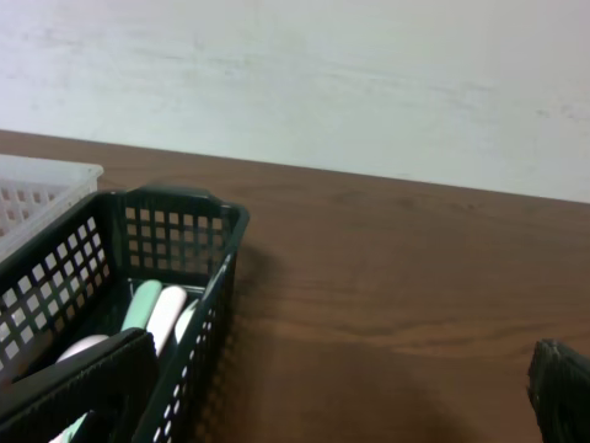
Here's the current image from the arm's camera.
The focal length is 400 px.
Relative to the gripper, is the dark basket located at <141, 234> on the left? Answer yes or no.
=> Yes.
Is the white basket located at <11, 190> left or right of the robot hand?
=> Left, as far as I can tell.
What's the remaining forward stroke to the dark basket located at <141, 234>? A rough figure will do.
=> 22 centimeters from the fingertips.
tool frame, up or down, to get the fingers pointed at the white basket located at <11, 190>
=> Shift down.
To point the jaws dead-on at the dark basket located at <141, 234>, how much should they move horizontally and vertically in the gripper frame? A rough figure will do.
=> The gripper should go 17 centimeters left and 8 centimeters down.
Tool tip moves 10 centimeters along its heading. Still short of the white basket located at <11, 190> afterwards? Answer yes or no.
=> Yes.
